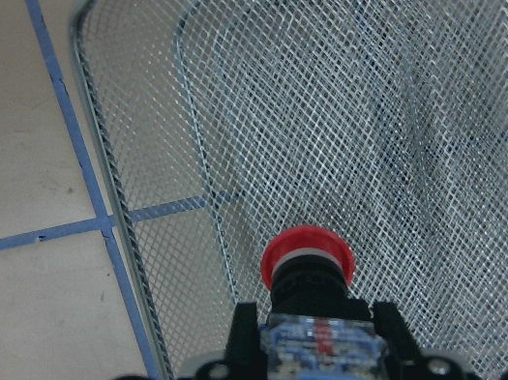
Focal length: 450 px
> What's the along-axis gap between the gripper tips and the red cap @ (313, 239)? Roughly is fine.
4 centimeters
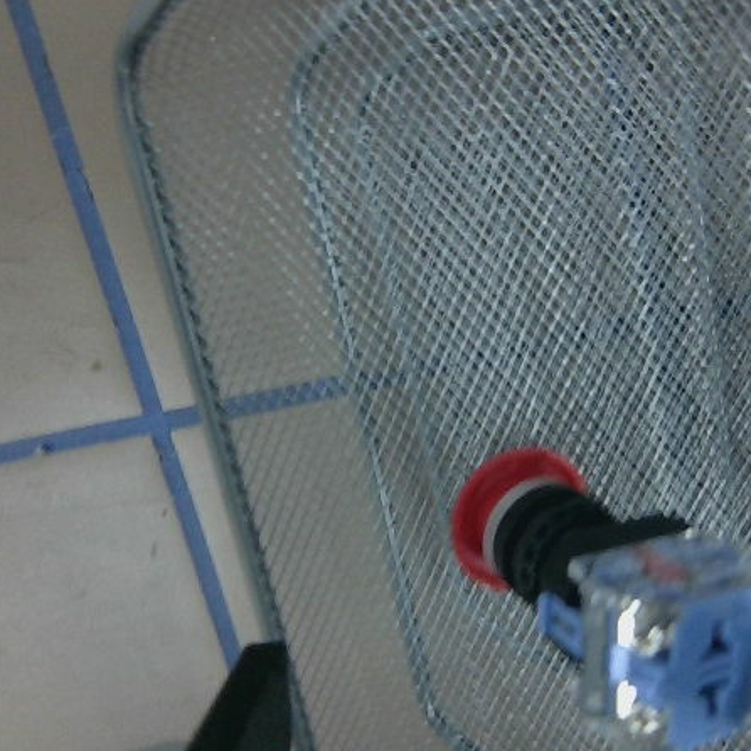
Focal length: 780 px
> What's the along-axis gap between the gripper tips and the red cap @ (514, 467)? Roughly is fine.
13 centimeters
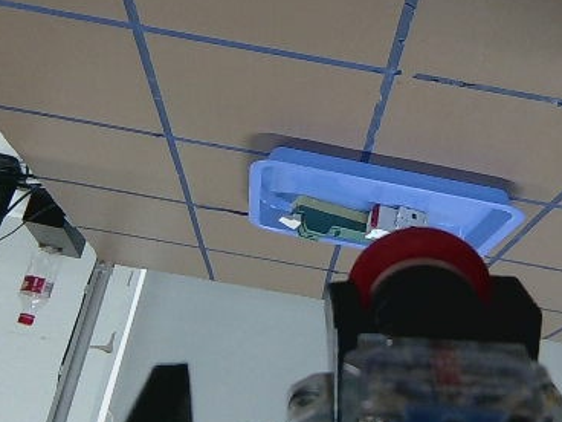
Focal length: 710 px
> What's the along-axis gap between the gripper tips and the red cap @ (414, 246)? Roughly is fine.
3 centimeters
